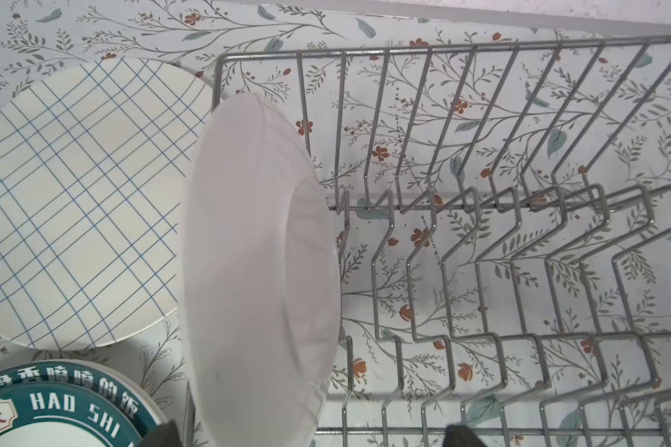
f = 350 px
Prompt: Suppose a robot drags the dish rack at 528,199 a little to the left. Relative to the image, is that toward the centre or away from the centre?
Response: toward the centre

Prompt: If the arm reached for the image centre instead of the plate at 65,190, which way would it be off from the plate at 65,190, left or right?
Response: right

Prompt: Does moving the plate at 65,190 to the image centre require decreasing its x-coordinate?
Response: no

